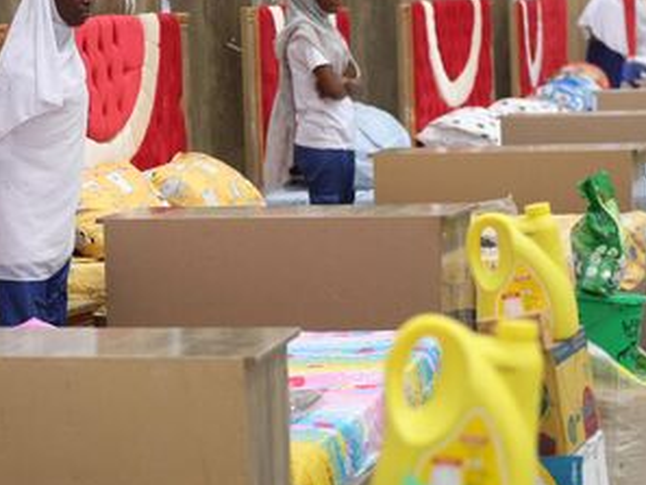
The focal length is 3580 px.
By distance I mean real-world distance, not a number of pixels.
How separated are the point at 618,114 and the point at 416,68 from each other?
3.46 metres

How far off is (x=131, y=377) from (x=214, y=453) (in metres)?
0.22

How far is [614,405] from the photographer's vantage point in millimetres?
8980

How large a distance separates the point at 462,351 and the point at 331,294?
5254 mm

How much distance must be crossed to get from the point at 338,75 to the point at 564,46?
1349 centimetres

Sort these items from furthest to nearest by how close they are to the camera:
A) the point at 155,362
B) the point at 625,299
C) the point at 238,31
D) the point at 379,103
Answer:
the point at 379,103 → the point at 238,31 → the point at 625,299 → the point at 155,362

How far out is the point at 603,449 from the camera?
833cm

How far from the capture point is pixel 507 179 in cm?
1381

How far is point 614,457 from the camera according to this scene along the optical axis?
899cm

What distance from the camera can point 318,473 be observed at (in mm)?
7519

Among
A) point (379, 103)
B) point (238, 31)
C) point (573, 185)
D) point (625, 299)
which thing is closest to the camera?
point (625, 299)

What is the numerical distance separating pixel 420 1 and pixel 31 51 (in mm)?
10096

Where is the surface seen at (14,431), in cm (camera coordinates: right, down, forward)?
(-60, 37, 694)

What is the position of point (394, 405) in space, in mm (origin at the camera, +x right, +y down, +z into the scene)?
(104, 236, 5184)

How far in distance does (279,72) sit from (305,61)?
1.12 metres

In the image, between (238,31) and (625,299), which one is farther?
(238,31)

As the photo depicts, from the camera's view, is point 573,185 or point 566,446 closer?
point 566,446

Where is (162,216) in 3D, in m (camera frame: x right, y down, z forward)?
(-0.48, -0.08, 10.68)

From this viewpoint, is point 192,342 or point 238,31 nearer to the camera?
point 192,342

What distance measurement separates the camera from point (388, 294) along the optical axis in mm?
10297

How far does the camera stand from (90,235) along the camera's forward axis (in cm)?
1189

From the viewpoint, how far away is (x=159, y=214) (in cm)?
1085

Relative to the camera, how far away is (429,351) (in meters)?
9.07
